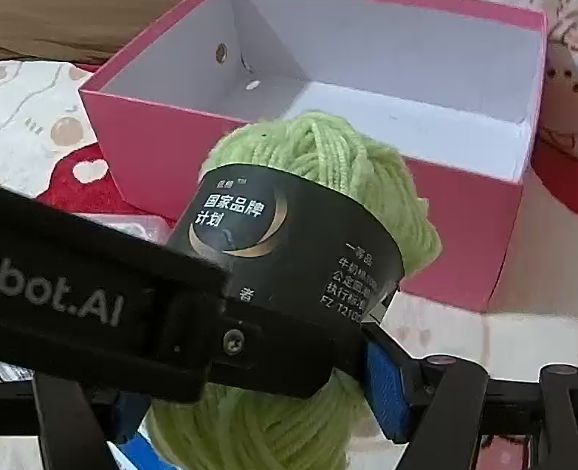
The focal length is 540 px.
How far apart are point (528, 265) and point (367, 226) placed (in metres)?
0.245

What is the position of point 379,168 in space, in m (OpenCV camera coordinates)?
(0.024, -0.017, 0.143)

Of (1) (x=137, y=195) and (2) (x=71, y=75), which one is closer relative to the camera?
(1) (x=137, y=195)

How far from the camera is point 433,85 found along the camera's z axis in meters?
0.442

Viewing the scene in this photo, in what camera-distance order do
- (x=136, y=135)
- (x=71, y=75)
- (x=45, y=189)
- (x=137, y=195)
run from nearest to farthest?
(x=136, y=135) → (x=137, y=195) → (x=45, y=189) → (x=71, y=75)

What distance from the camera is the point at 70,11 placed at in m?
0.553

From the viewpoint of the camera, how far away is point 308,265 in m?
0.124

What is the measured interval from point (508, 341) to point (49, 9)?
58.2cm

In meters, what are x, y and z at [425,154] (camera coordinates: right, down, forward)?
(0.105, -0.061, 0.414)

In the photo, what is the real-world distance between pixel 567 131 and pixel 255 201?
0.356 m

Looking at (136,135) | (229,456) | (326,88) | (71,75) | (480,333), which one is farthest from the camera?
(71,75)

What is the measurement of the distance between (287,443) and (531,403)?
0.058 metres

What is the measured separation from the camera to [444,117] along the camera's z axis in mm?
444

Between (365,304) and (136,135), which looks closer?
(365,304)

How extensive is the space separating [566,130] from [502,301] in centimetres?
16.8

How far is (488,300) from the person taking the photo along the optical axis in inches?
12.12

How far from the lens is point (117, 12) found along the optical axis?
20.81 inches

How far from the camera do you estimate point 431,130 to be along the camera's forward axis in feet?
1.423

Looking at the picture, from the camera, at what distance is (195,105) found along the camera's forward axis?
465 millimetres

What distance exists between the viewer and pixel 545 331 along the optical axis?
0.982 ft

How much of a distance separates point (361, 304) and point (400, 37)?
34.9cm

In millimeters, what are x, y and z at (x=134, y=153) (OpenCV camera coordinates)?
(-102, -54, 355)

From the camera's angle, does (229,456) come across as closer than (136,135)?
Yes
